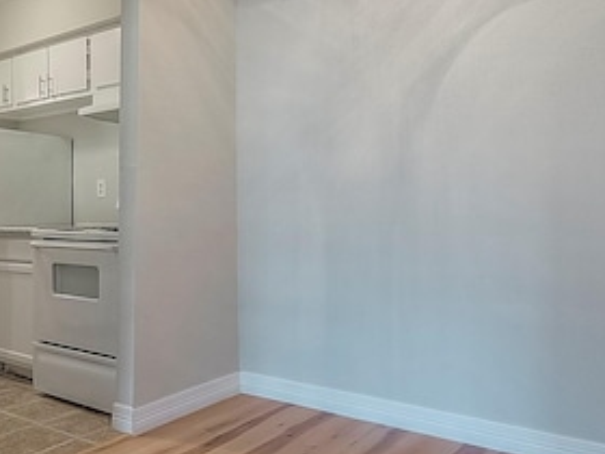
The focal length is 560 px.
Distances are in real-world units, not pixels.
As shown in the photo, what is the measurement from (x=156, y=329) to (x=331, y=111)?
4.36 ft

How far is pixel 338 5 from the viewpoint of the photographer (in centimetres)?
271

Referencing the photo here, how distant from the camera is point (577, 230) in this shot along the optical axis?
2.11 m

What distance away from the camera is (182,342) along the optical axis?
2705 mm

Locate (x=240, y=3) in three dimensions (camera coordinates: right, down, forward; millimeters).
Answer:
(-329, -1186, 3027)

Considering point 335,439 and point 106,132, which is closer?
point 335,439

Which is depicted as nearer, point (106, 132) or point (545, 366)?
point (545, 366)

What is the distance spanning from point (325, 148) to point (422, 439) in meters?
1.41

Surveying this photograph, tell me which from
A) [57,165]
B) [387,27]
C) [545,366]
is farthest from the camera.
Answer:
[57,165]

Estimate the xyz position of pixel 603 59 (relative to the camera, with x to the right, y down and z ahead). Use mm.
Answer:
(1096, -605, 2056)

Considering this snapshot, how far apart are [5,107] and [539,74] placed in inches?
136

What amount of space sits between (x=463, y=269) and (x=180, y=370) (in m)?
1.41

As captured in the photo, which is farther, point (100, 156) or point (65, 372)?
point (100, 156)

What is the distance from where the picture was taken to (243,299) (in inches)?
119

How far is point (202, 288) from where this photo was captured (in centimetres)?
282

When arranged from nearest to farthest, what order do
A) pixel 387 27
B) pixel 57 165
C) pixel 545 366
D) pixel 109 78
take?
pixel 545 366 < pixel 387 27 < pixel 109 78 < pixel 57 165

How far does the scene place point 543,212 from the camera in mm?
2176

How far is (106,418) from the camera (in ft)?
8.83

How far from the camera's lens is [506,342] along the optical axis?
2253 millimetres

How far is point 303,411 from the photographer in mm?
2730

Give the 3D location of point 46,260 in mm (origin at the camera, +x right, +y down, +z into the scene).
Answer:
(-1368, 185, 2977)

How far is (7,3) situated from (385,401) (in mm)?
3589

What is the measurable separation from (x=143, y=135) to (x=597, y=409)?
2169mm
